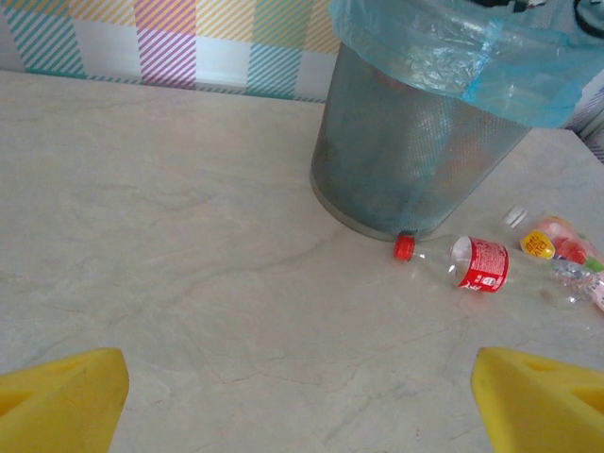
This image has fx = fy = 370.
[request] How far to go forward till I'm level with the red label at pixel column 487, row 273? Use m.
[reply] 0.301 m
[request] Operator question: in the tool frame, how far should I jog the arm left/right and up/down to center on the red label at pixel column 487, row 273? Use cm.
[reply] 22.6 cm right, 16.8 cm down
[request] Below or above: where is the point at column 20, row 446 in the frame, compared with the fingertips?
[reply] below
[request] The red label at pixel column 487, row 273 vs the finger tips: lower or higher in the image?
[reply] higher
